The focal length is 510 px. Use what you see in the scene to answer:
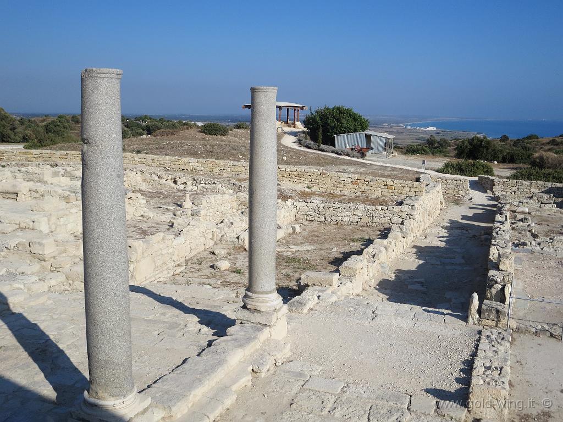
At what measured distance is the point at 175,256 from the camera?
11086 mm

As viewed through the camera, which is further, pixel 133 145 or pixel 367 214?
pixel 133 145

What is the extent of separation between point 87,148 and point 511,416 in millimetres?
4704

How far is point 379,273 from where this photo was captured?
11.4 meters

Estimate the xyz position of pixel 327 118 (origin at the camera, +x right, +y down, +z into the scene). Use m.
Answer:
(3.64, -7.34, 40.03)

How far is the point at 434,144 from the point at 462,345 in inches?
2138

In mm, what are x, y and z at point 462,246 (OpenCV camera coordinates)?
(5180, 1030, 14445)

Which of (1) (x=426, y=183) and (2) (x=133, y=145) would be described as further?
(2) (x=133, y=145)

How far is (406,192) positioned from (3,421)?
749 inches

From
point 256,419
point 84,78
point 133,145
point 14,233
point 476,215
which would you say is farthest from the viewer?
point 133,145

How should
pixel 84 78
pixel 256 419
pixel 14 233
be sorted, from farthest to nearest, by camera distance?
pixel 14 233, pixel 256 419, pixel 84 78

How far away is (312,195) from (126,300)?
1703 centimetres

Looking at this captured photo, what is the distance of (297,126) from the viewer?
48.3m

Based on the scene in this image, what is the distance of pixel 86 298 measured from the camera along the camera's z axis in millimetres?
3926

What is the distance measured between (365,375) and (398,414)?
38.3 inches

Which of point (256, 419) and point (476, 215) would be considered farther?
point (476, 215)

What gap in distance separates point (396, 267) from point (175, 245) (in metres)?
5.30

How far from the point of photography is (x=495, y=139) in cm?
6206

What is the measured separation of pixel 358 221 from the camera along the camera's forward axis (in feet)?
55.3

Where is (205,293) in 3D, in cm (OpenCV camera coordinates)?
(-132, 143, 877)

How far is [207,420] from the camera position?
168 inches

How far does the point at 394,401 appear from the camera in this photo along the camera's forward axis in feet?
16.5

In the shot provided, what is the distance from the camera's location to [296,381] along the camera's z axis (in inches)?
210
